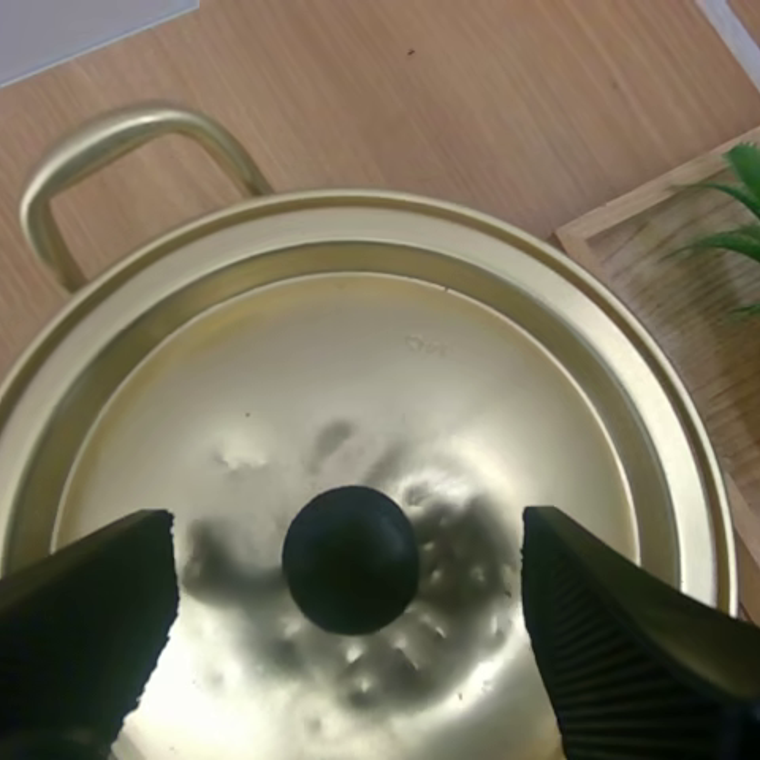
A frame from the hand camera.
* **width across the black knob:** 2.8cm
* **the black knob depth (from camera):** 12.4cm
